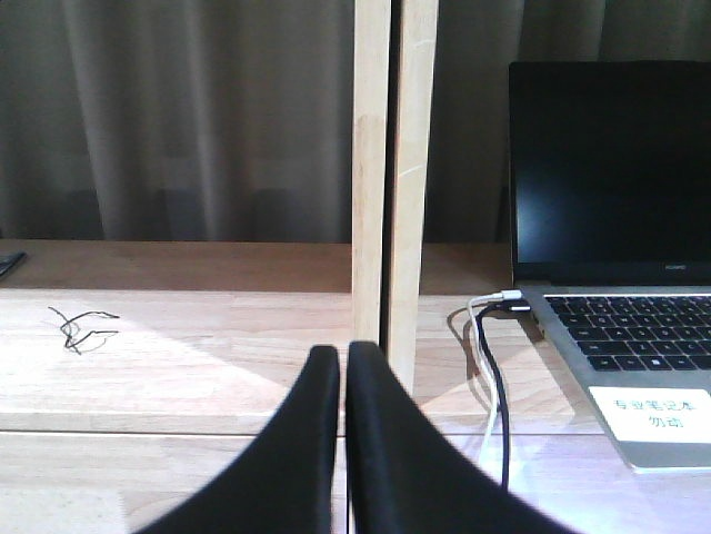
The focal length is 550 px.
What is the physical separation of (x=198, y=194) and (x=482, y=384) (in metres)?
0.46

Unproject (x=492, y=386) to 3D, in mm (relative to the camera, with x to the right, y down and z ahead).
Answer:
(109, 103, 400)

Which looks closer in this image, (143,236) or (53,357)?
(53,357)

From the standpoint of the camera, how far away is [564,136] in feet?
1.81

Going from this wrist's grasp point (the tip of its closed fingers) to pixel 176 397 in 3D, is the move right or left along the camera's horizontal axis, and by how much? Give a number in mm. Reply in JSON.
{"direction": "left", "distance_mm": 121}

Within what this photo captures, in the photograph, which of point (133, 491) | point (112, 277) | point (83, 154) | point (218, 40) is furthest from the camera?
point (83, 154)

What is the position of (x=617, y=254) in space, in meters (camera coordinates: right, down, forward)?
(0.270, 0.009, 0.545)

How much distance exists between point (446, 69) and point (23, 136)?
53.3 centimetres

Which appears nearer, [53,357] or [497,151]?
[53,357]

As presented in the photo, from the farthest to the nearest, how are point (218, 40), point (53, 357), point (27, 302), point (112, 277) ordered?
point (218, 40) > point (112, 277) > point (27, 302) > point (53, 357)

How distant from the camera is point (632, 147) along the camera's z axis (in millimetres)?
549

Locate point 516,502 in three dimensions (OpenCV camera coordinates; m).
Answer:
(0.020, 0.030, 0.064)

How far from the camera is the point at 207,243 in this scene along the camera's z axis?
0.67m

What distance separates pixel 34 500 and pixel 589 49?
712 millimetres

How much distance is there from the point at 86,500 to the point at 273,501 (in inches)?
16.93

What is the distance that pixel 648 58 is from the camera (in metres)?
0.67

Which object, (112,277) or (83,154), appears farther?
(83,154)

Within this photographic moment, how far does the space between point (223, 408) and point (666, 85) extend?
0.52m

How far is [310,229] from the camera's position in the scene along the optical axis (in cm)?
73.7

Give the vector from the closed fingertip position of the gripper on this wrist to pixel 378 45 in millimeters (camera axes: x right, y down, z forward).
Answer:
(19, -136, 173)

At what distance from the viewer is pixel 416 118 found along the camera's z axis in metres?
0.31

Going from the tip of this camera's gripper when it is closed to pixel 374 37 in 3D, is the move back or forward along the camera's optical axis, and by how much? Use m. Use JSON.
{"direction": "forward", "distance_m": 0.171}

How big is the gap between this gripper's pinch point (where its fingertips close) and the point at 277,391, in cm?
30.2

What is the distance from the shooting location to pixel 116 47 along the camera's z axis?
650 mm

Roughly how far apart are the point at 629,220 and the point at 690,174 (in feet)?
0.25

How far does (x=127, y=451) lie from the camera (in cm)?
39.9

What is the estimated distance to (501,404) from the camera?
1.283 feet
